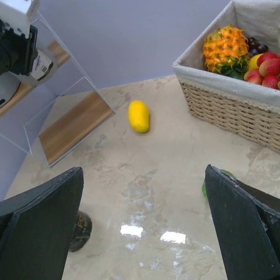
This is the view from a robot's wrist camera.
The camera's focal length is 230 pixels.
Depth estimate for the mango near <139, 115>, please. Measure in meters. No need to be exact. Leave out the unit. 0.68
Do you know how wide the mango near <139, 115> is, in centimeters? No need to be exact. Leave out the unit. 7
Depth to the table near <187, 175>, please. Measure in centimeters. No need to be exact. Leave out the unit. 56
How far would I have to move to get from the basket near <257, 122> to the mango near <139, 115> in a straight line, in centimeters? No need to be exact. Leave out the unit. 32
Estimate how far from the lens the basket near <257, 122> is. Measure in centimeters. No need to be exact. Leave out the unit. 47
